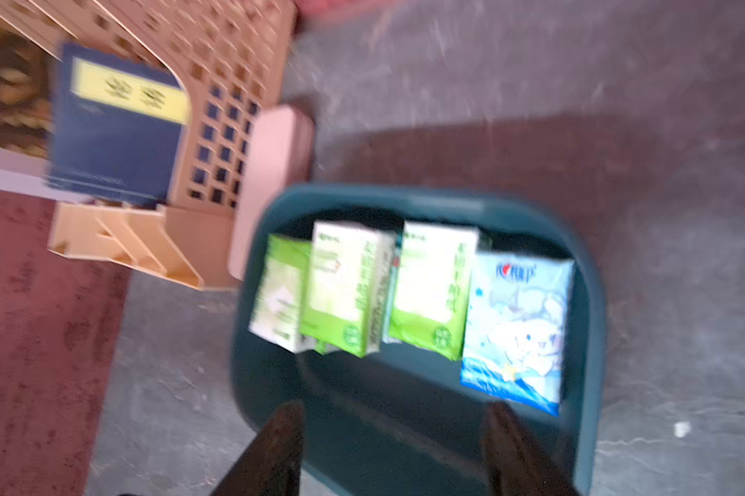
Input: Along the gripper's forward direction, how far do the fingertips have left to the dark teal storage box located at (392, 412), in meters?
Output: About 0.110 m.
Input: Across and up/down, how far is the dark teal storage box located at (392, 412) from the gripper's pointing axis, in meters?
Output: Right: 0.002 m / down: 0.141 m.
